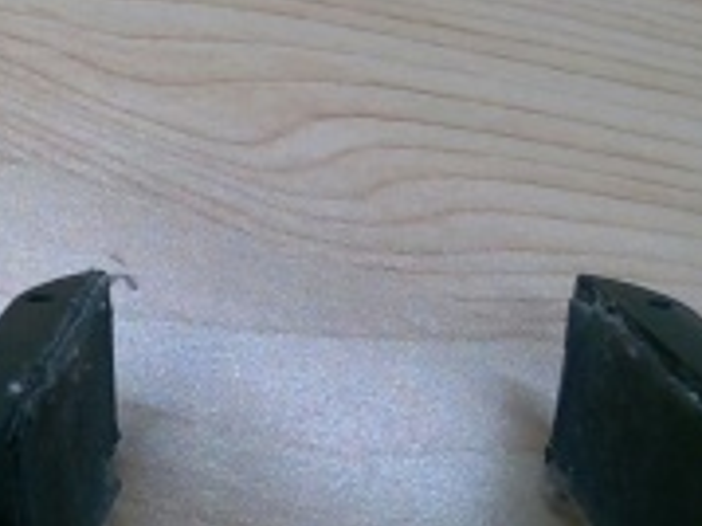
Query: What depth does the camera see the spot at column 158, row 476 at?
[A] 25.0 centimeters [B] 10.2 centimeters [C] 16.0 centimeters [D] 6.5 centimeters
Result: [B] 10.2 centimeters
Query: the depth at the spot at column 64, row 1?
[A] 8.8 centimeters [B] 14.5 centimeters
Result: [B] 14.5 centimeters
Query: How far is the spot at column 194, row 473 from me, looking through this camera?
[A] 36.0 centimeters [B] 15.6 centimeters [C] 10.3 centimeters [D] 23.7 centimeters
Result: [C] 10.3 centimeters
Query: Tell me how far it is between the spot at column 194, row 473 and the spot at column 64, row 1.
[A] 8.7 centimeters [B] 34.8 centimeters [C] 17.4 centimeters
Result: [A] 8.7 centimeters
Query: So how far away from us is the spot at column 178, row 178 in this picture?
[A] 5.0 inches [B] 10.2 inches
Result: [A] 5.0 inches
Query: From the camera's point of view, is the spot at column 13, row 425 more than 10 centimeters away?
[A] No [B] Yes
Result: [A] No
